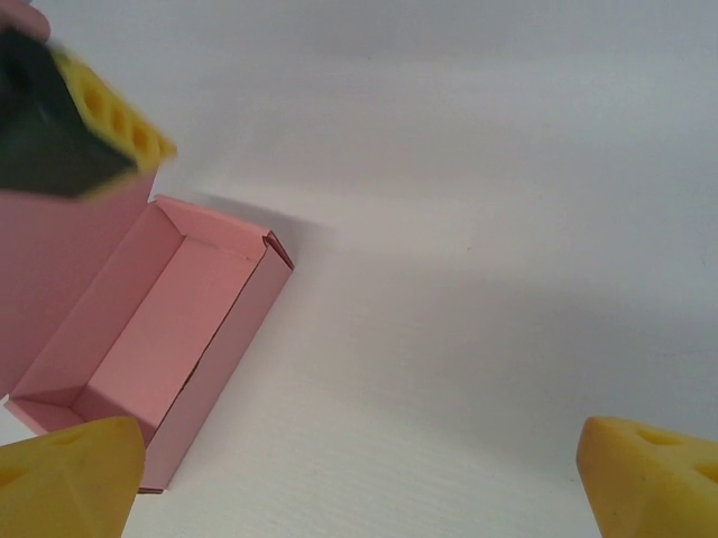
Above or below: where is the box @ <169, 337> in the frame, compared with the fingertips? above
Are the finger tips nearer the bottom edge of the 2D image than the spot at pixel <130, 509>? no
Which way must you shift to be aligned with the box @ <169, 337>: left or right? left
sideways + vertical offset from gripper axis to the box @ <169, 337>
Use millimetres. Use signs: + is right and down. -130, 97
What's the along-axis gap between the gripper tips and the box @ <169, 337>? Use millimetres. 174
